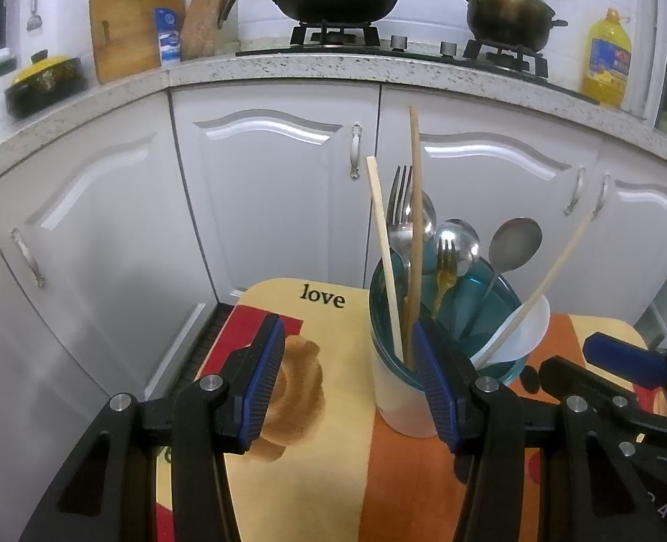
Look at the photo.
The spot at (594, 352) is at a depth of 12.9cm.
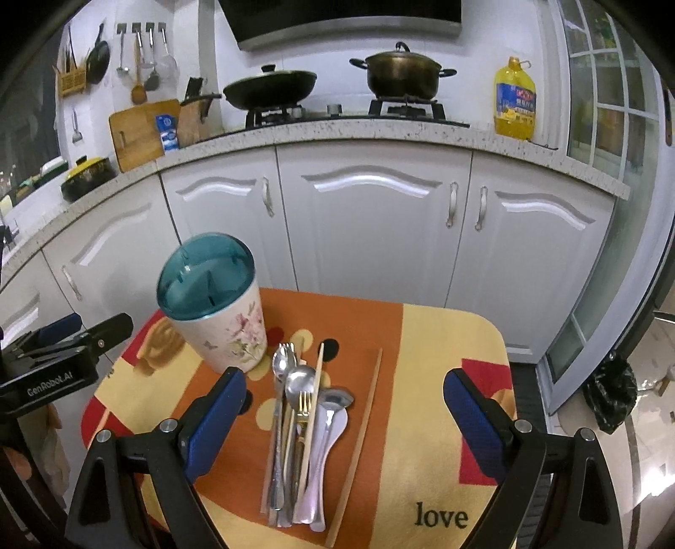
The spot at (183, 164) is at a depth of 59.3cm.
